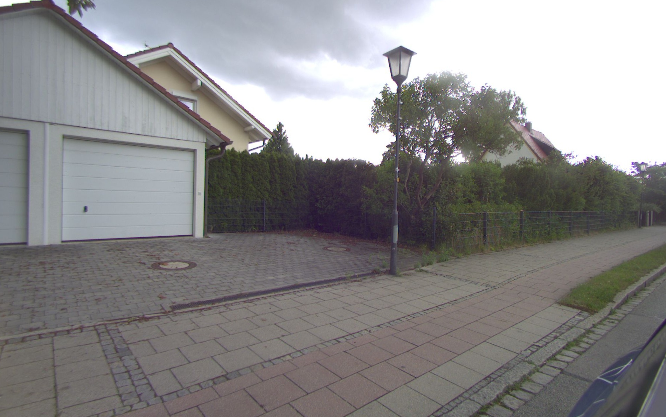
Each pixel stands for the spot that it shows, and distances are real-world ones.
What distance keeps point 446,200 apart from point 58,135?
1024 cm

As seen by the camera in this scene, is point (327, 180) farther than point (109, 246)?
Yes

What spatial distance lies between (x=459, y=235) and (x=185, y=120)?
7664 mm

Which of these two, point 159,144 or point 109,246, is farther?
point 159,144

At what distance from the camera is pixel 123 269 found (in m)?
5.80

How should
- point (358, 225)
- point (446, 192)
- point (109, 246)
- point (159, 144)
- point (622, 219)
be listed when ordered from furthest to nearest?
point (622, 219), point (358, 225), point (446, 192), point (159, 144), point (109, 246)

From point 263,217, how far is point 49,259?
6.51 metres

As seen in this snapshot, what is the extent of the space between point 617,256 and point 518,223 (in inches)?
109

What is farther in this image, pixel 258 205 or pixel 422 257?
pixel 258 205

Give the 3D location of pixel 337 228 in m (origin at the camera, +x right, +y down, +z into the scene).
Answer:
(0.17, 0.70, 12.84)

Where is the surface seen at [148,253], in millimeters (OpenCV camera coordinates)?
(-3770, 881, 7063)

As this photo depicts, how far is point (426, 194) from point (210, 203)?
6596mm

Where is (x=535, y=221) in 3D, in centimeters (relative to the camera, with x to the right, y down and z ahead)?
(715, 44, 1233)

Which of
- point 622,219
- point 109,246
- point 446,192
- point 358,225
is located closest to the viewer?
point 109,246

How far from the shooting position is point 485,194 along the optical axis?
42.1 ft

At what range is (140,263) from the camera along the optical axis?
20.4 feet

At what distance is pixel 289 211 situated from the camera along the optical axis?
1284 centimetres

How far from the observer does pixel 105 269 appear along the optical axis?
5637 mm

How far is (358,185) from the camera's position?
469 inches

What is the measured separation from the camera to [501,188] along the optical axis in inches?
565

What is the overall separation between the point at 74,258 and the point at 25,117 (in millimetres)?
3156

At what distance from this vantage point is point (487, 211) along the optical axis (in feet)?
36.9

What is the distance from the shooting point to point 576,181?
52.2 feet
